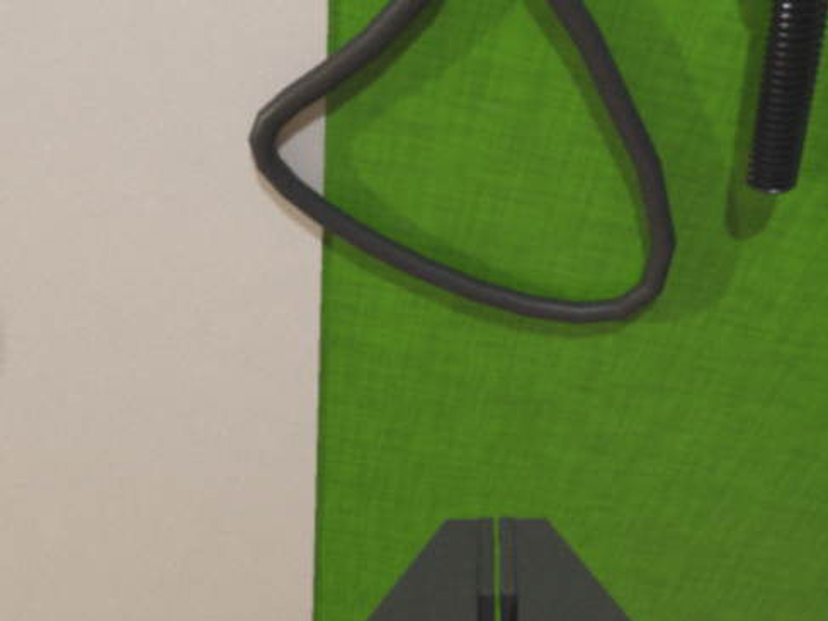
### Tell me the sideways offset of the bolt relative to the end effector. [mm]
Right 62 mm

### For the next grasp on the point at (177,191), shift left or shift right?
Left

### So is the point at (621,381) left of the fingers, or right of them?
Right

